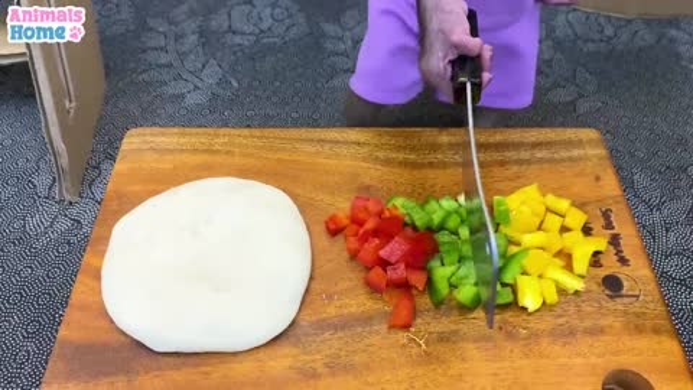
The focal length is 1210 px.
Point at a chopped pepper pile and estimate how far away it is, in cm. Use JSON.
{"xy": [449, 256], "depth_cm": 81.4}
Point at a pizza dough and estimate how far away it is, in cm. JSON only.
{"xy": [208, 267], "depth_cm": 80.1}
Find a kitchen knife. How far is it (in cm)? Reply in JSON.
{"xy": [474, 179], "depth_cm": 80.9}
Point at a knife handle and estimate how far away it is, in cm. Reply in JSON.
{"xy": [467, 68], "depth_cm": 81.3}
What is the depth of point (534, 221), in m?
0.836
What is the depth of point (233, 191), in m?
0.850
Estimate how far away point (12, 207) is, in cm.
112.0
